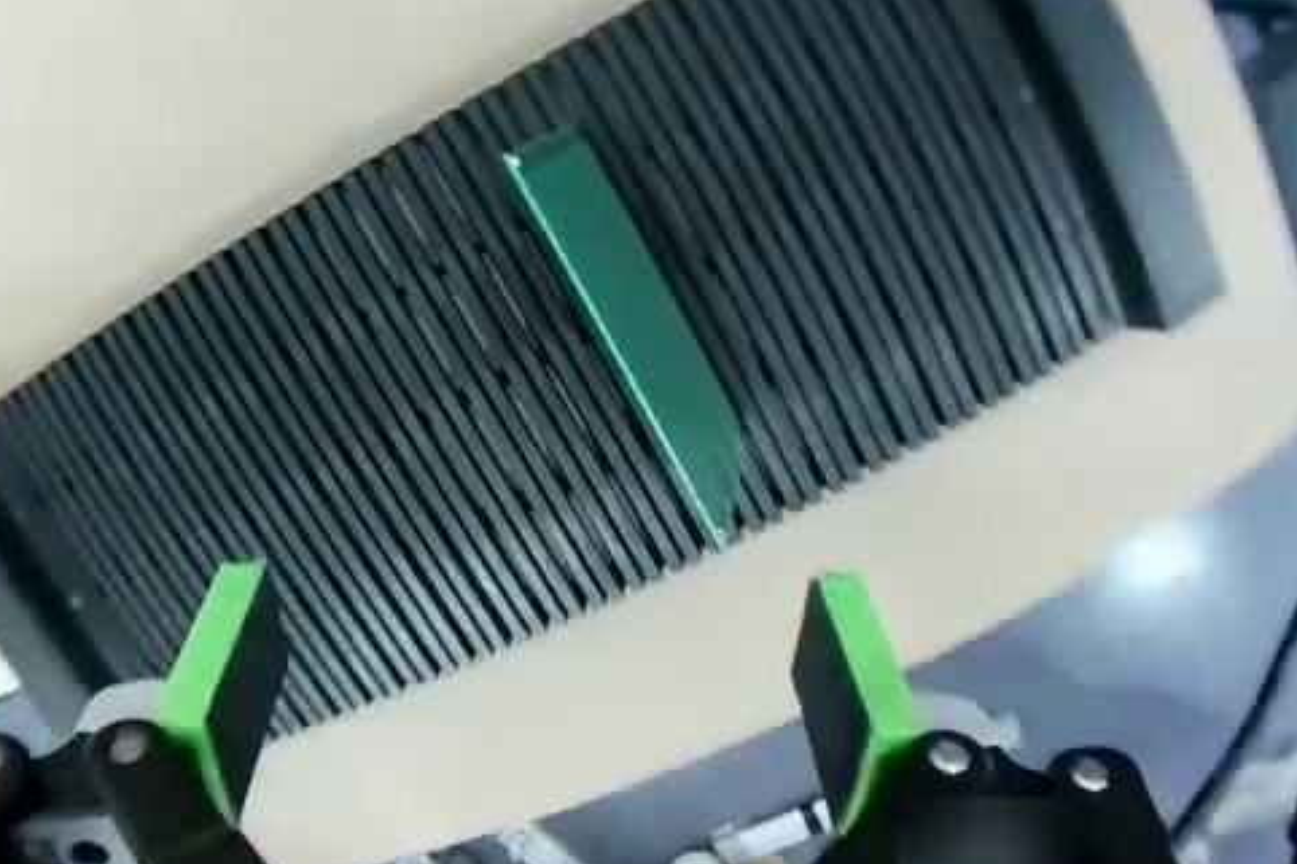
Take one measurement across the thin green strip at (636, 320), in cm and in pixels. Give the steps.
Physical size ~ 12.5 cm
Edges: (537, 137), (736, 504)
Size in the image = sqrt((736 - 537)**2 + (504 - 137)**2) = 417 px
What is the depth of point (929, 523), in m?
0.34
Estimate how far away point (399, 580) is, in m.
0.34
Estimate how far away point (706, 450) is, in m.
0.28
